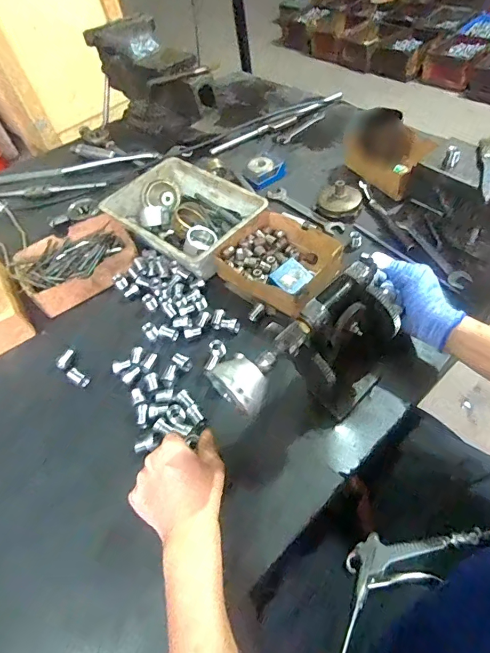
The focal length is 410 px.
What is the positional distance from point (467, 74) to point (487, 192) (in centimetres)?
220.6

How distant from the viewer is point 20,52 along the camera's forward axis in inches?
70.17

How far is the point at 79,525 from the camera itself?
0.488m

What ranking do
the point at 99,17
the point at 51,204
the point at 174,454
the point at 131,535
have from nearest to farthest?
the point at 174,454 → the point at 131,535 → the point at 51,204 → the point at 99,17

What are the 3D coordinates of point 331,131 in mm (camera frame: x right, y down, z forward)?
(208, -466, 933)

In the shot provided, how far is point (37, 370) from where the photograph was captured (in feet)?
1.988

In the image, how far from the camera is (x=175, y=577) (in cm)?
34.4

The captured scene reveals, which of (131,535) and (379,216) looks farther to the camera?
(379,216)

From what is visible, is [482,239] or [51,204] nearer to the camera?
[482,239]

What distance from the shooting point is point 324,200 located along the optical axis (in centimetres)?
70.8

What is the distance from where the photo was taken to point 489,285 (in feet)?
1.922

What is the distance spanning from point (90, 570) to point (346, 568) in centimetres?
30.2

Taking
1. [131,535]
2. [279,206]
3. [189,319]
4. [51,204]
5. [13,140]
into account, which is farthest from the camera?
[13,140]

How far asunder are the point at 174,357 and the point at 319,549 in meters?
0.311

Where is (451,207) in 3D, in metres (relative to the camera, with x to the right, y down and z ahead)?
(0.318, -0.184, 0.595)

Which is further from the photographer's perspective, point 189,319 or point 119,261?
point 119,261

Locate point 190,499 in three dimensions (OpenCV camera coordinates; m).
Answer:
(-0.047, 0.153, 0.386)

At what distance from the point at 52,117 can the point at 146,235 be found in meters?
1.774

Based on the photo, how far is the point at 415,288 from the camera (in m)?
0.472

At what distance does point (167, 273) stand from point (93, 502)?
332mm

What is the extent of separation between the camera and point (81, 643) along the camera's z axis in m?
0.413

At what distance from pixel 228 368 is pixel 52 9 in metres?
2.146

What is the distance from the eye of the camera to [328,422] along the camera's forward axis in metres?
0.492
